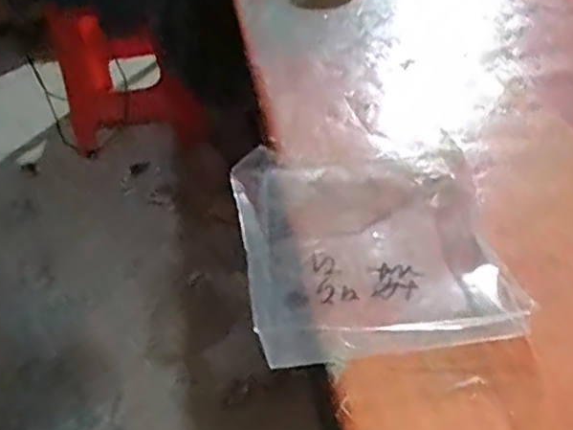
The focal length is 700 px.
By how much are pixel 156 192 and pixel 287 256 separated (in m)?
1.37

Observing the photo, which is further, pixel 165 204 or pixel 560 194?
pixel 165 204

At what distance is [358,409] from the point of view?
0.41 metres

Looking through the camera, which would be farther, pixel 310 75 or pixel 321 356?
pixel 310 75

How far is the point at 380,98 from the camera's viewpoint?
0.68 m

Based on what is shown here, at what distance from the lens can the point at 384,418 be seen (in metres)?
0.40

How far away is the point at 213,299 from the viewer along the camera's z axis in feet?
4.35

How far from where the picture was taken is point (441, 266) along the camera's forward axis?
492 millimetres

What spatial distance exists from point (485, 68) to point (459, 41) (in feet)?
0.22

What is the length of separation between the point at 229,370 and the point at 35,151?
3.501 ft

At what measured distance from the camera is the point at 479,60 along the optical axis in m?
0.74

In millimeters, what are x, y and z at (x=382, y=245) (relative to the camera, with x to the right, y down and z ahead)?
(70, 22, 509)

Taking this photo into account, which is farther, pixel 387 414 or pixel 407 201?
pixel 407 201

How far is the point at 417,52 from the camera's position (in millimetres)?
743

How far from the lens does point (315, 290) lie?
479mm

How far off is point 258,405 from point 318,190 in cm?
80.6

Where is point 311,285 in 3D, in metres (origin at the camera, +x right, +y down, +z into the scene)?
(0.017, 0.049, 0.483)

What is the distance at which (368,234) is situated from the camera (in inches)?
20.50

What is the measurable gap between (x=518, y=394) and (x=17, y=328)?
4.903 feet

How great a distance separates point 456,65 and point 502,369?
0.41 m

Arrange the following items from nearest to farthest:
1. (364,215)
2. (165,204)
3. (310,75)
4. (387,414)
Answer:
(387,414), (364,215), (310,75), (165,204)

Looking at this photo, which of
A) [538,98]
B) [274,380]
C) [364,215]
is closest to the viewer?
[364,215]

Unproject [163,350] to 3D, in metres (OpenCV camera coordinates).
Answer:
(-0.231, 0.253, 1.323)
